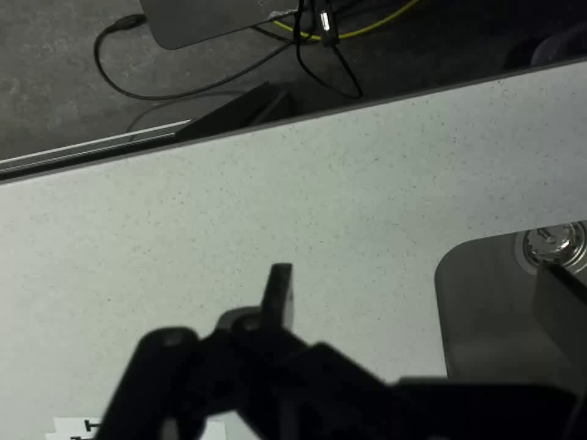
Q1. The surface at column 33, row 280 — depth?
A1. The distance between the lens and the surface at column 33, row 280 is 523 mm.

Q2. What is the distance between the camera and the surface at column 304, row 297?
A2. In this image, the depth of the surface at column 304, row 297 is roughly 493 mm.

Q3. i need the depth for the surface at column 382, row 335
A3. The distance from the camera to the surface at column 382, row 335 is 499 mm.

Q4. What depth does the camera see the surface at column 208, row 399 at?
A4. Looking through the camera, the surface at column 208, row 399 is about 115 mm away.

Q5. What distance is the surface at column 472, row 351 from the camera at?
A5. The camera is separated from the surface at column 472, row 351 by 671 mm.

Q6. How far is the surface at column 208, row 399 away from the surface at column 573, row 421?
A6. The straight-line distance between the surface at column 208, row 399 and the surface at column 573, row 421 is 82 mm.

